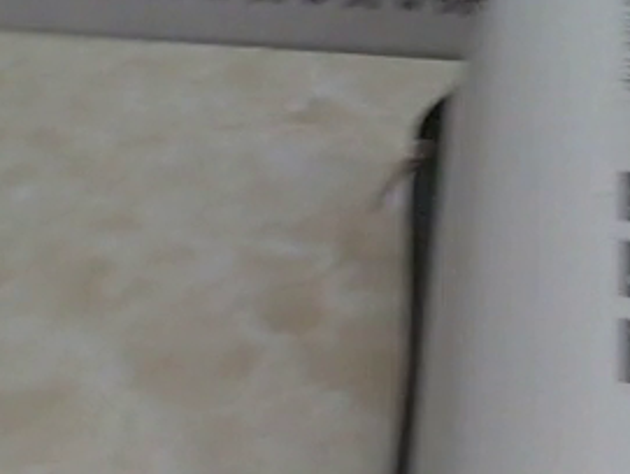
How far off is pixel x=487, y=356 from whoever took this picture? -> From where the picture was taken, pixel x=487, y=356 is about 24.7 cm away.
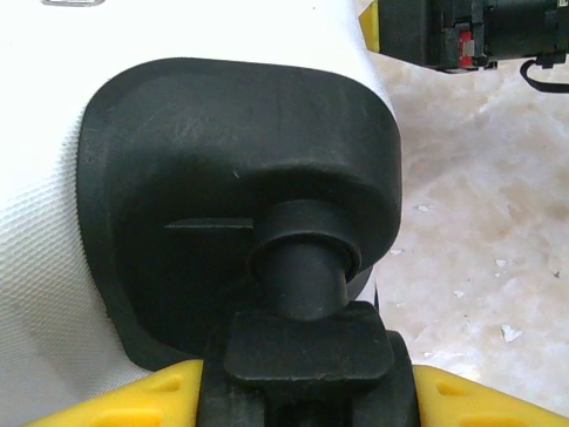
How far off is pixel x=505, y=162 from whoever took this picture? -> From where the picture was taken, pixel x=505, y=162 is about 41.0 cm away.
